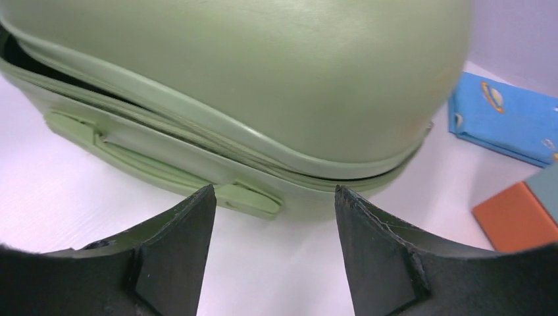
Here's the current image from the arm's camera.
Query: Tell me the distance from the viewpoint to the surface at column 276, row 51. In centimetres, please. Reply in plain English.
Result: Maybe 14.6 cm.
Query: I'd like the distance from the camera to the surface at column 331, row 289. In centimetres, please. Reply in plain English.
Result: Estimated at 27.4 cm.
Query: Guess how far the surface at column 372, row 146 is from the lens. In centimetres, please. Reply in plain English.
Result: Around 17.6 cm.
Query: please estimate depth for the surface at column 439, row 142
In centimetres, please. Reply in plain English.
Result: Roughly 39.3 cm.
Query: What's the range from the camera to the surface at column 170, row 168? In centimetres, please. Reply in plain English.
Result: Depth: 25.2 cm.
